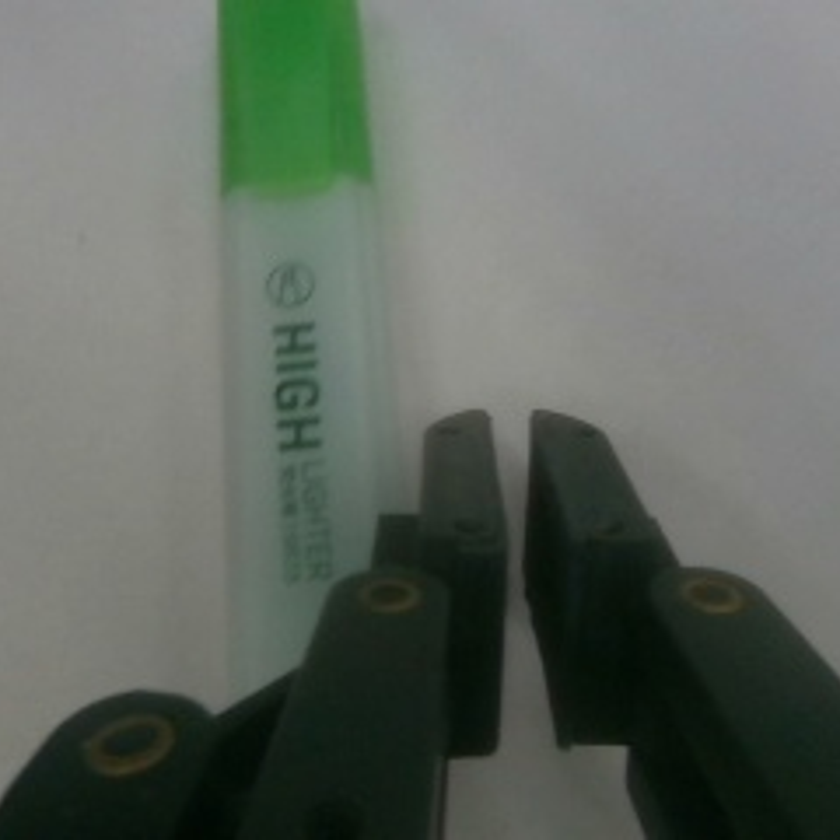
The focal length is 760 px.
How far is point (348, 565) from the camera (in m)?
0.090
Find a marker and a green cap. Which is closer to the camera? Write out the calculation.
Marker: at (309, 418), depth ≈ 9.3 cm
Green cap: at (288, 40), depth ≈ 12.3 cm
Comparison: 9.3 < 12.3
Closer: marker
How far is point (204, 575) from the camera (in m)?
0.116
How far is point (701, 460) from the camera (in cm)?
11.8
